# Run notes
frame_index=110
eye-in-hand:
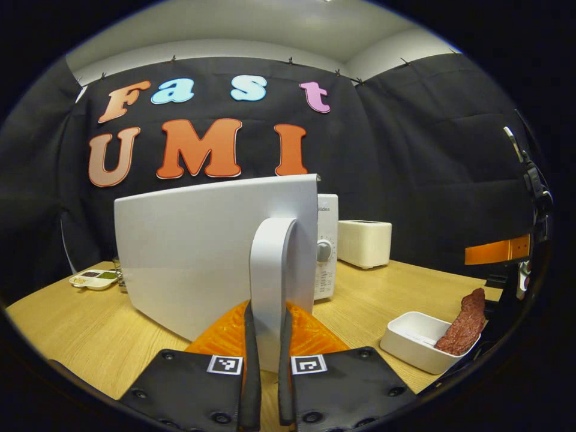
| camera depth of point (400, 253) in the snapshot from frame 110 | 74.9 cm |
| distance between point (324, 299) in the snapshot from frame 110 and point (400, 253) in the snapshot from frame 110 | 57.5 cm |
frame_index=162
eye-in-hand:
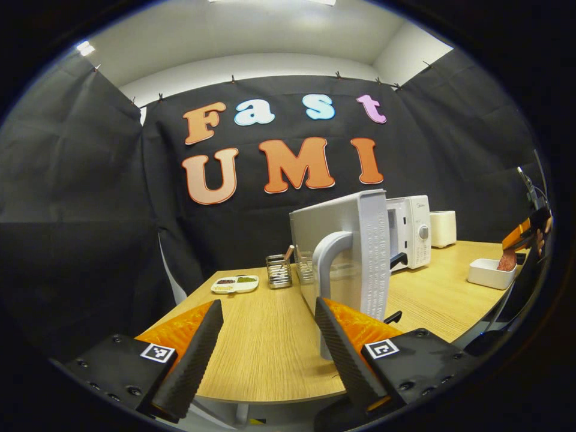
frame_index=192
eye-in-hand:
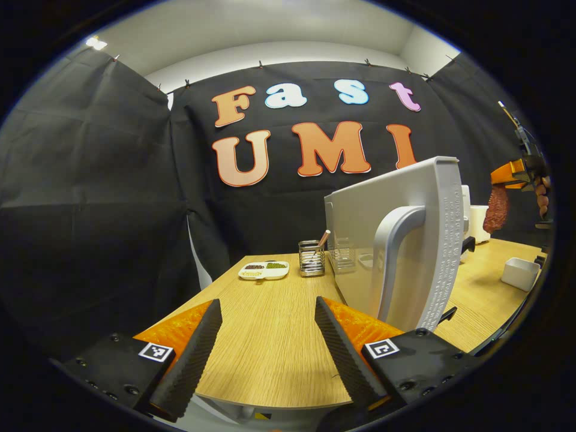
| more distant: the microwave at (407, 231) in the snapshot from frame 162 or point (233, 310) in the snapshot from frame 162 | The microwave at (407, 231) in the snapshot from frame 162 |
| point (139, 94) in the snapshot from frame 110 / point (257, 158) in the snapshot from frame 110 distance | 76.4 cm |
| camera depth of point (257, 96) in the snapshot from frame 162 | 94.1 cm |
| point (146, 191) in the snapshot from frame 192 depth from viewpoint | 65.2 cm |
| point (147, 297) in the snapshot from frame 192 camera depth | 56.6 cm |
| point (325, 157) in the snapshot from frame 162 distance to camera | 92.1 cm |
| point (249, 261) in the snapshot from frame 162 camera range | 93.8 cm |
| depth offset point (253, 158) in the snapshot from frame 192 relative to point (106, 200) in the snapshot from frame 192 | 43.5 cm |
